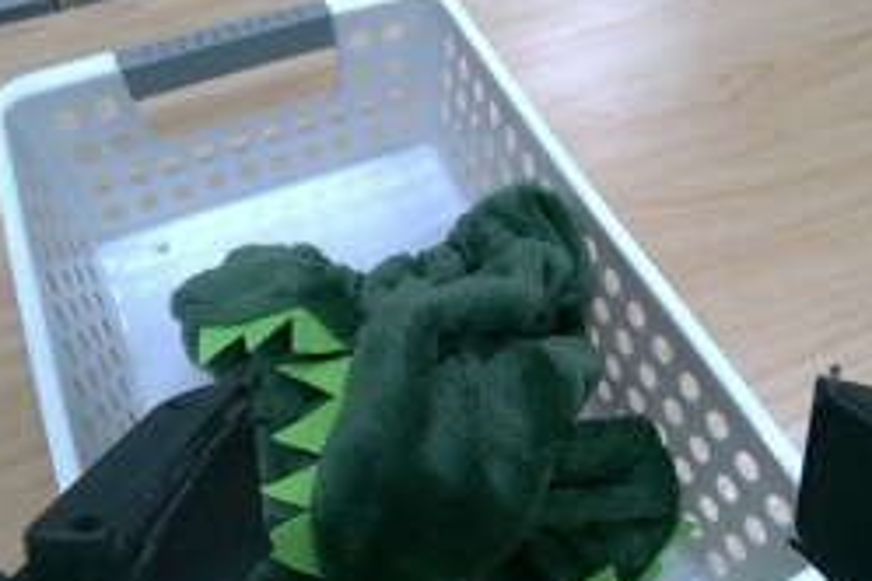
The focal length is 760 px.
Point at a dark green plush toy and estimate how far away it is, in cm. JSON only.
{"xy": [439, 442], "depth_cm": 16.8}
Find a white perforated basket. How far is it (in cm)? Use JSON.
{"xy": [61, 330], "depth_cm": 22.2}
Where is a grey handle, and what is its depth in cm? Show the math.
Pixel: (225, 54)
Edges: (128, 76), (331, 22)
Apparent span = √((331 - 128)² + (76 - 22)²) = 210 px
Real span ≈ 7.6 cm
Distance = focal length · real span / apparent span = 760 · 7.6 / 210 = 27.5 cm
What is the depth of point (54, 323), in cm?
21.8
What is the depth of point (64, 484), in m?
0.186
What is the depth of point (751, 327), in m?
0.307
